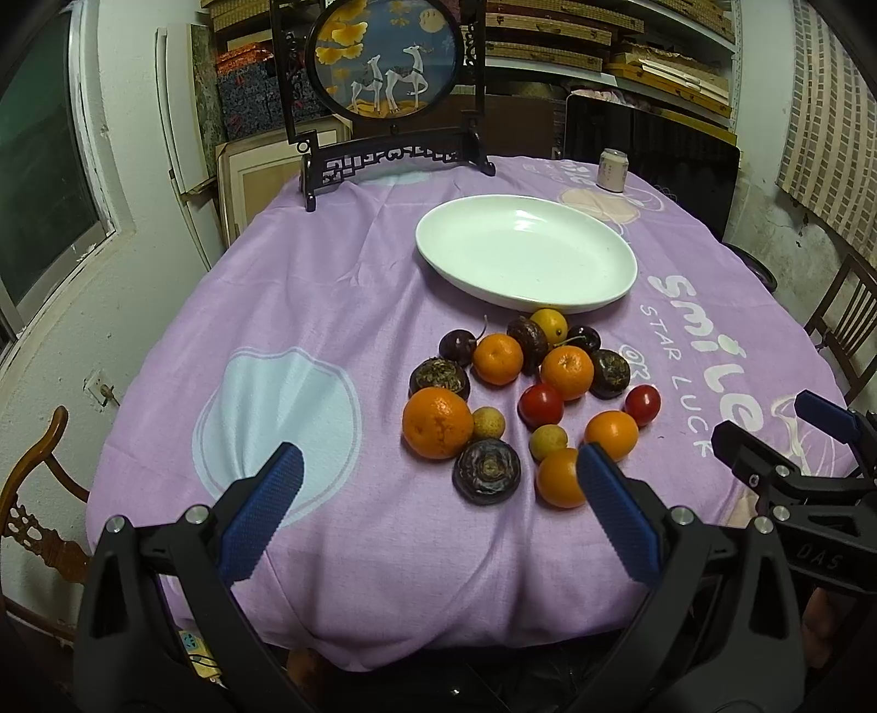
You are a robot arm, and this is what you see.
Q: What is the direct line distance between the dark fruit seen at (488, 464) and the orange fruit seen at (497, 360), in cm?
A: 8.1 cm
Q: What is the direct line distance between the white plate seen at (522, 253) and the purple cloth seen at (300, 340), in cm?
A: 26.5 cm
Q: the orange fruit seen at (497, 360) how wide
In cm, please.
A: 3.7 cm
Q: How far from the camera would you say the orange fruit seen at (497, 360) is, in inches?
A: 9.5 in
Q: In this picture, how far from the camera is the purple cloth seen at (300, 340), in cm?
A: 28.8 cm
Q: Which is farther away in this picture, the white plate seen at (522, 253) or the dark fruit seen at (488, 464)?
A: the white plate
